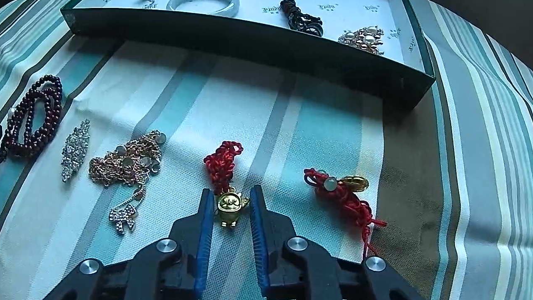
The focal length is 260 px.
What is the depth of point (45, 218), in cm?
11.8
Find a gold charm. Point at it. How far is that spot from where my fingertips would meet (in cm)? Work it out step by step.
Where the fingertips would meet: pixel (235, 204), depth ≈ 12.9 cm
Gold charm: pixel (232, 202), depth ≈ 12.1 cm
Ahead = object depth - fingertip depth = 12.1 - 12.9 = -0.8 cm
Right of the fingertips ≈ -0.2 cm
Down from the fingertips ≈ -0.3 cm
Straight-line distance = √(ahead² + right² + down²) = √((-0.8)² + (-0.2)² + (-0.3)²) = 0.9 cm
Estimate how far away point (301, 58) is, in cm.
15.8
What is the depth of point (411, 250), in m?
0.103
